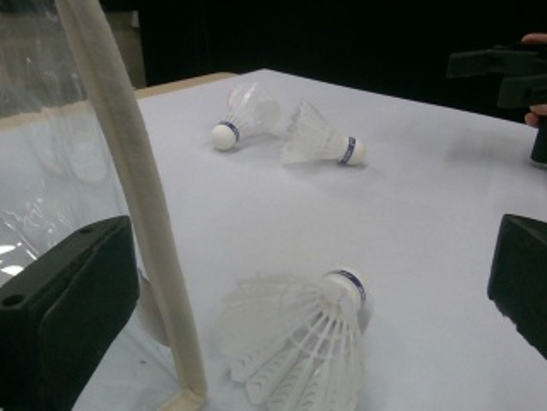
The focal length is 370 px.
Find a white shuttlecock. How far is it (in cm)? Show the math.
Pixel: (294, 319)
Opposite edges: (223, 339), (361, 339)
Apparent span = 361 - 223 = 138 px
Physical span ≈ 7.0 cm
Distance = focal length * physical span / apparent span = 370 * 7.0 / 138 = 18.8 cm
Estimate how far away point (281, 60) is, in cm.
88.3
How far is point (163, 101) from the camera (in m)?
0.483
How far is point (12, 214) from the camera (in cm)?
25.4
